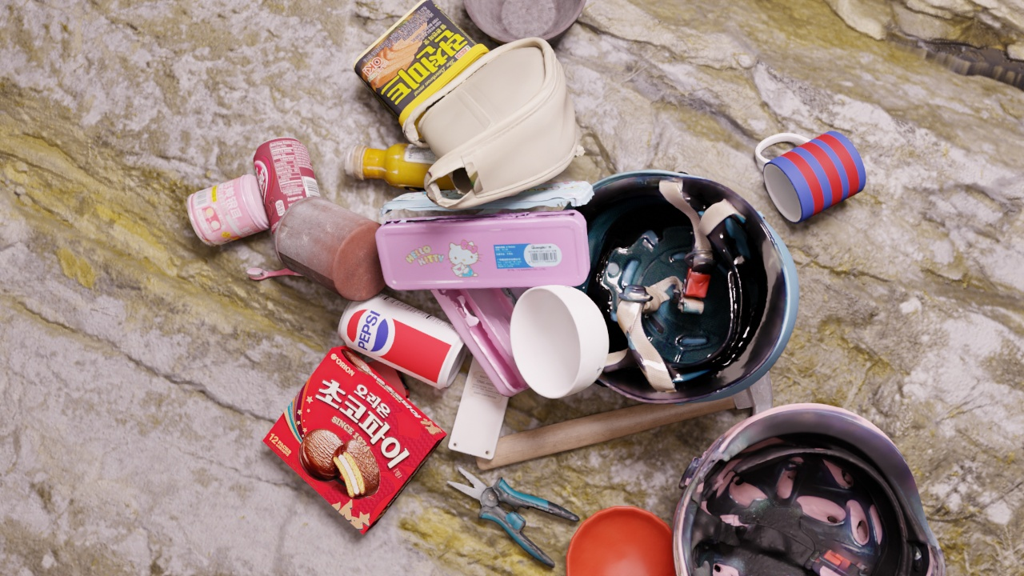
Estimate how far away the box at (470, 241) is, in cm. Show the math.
Edges: (375, 241), (586, 231)
True size across the view ≈ 21.5 cm
Size in pixels = √((586 - 375)² + (241 - 231)²) = 211 px
Focal length ≈ 730 px
Distance from the camera = focal length · true size / size in pixels = 730 · 21.5 / 211 = 74.4 cm
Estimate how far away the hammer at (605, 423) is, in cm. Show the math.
Edges: (476, 460), (772, 391)
True size across the view ≈ 33.0 cm
Size in pixels = √((772 - 476)² + (460 - 391)²) = 304 px
Distance from the camera = focal length · true size / size in pixels = 730 · 33.0 / 304 = 79.2 cm
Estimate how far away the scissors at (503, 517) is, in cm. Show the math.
Edges: (458, 469), (553, 567)
True size across the view ≈ 14.8 cm
Size in pixels = √((553 - 458)² + (567 - 469)²) = 136 px
Distance from the camera = focal length · true size / size in pixels = 730 · 14.8 / 136 = 79.4 cm
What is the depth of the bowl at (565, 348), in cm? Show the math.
Edges: (558, 285), (558, 398)
True size across the view ≈ 10.7 cm
Size in pixels = 398 - 285 = 113 px
Distance from the camera = focal length · true size / size in pixels = 730 · 10.7 / 113 = 69.1 cm
